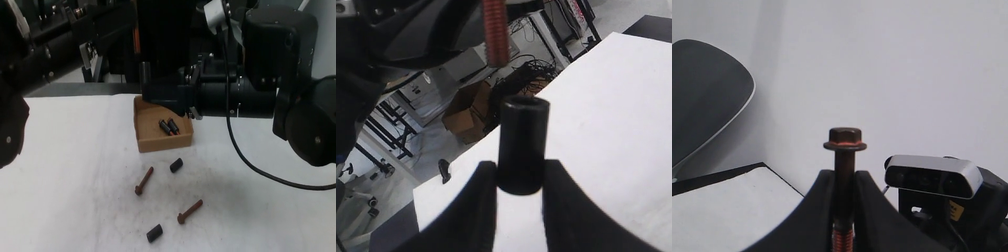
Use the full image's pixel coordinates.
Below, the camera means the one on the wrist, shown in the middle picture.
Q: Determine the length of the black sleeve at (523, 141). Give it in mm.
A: 35 mm
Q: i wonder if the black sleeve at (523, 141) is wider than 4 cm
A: no
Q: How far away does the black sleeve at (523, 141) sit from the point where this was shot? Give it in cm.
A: 10.8 cm
